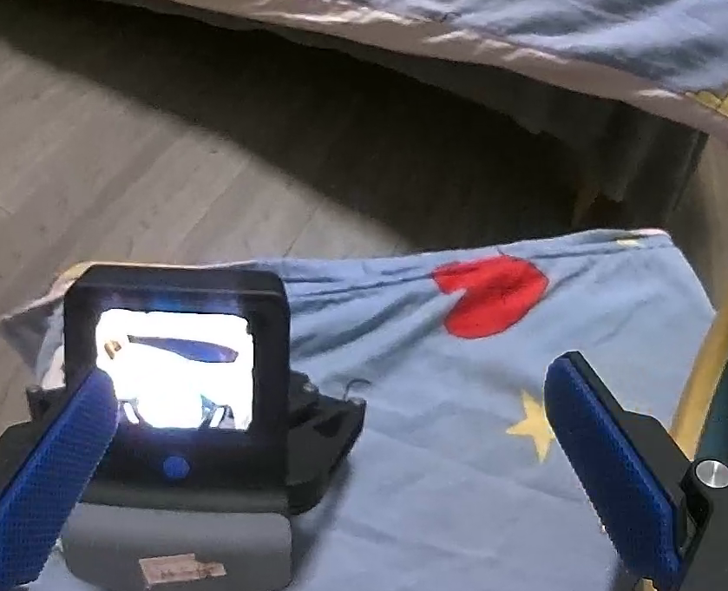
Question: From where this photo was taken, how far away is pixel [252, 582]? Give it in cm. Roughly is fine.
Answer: 16 centimeters

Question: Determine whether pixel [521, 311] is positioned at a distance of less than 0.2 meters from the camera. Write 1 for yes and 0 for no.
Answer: 0

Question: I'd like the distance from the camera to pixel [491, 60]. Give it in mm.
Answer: 514 millimeters

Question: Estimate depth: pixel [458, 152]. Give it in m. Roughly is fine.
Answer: 0.81 meters

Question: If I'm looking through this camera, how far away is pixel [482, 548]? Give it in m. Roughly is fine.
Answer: 0.29 meters

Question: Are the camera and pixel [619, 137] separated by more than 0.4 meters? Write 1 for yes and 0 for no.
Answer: 1

